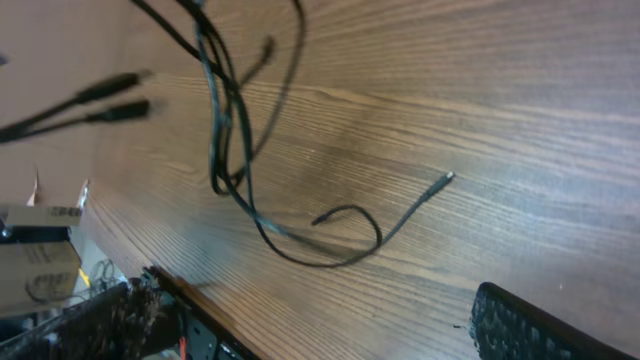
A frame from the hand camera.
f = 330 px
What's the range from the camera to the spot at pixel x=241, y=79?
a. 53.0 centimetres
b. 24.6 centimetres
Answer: a
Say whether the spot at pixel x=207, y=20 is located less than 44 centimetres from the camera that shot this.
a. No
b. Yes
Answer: a
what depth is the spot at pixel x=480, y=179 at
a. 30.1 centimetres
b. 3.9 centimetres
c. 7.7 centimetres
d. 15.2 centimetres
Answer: a
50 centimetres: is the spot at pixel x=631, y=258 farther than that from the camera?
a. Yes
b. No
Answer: b
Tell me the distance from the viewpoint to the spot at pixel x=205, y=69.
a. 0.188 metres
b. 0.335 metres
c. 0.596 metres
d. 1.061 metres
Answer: c
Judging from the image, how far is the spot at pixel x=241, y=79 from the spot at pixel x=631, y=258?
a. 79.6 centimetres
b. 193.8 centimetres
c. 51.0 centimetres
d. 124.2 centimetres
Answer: c
